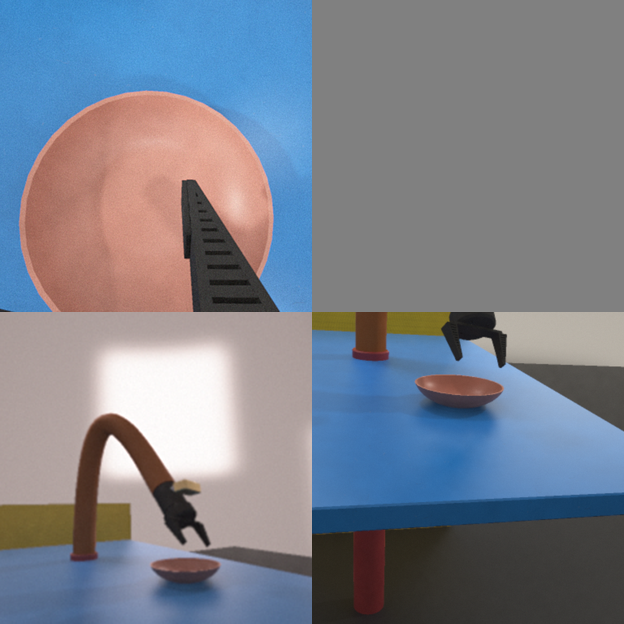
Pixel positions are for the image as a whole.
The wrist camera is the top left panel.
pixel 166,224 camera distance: 18.3 centimeters
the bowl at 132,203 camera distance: 18.4 centimeters
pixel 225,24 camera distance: 22.6 centimeters
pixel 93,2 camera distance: 21.5 centimeters
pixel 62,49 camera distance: 20.5 centimeters
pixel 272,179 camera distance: 20.3 centimeters
